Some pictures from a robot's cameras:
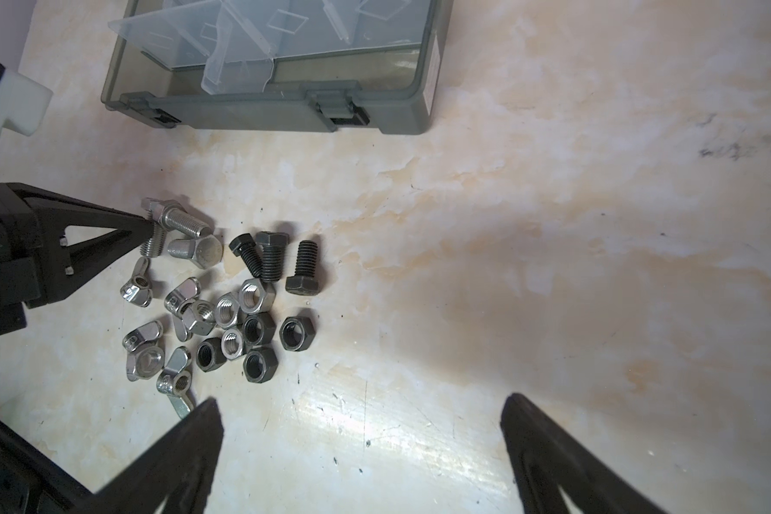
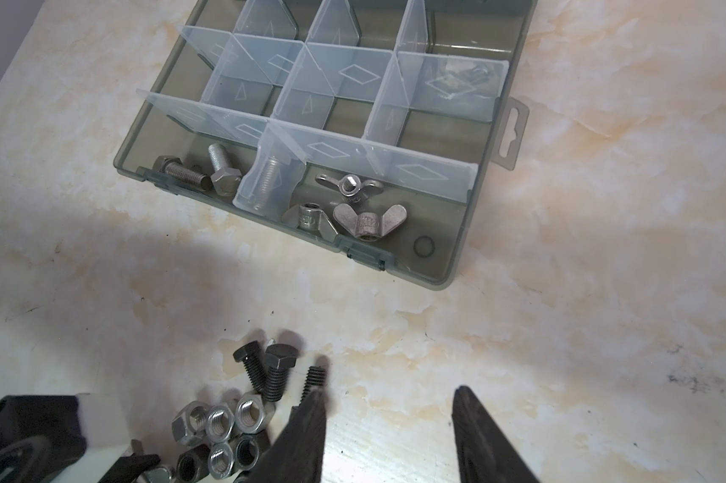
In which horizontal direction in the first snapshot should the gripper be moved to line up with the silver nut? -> Left
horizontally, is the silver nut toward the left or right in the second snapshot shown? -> Left
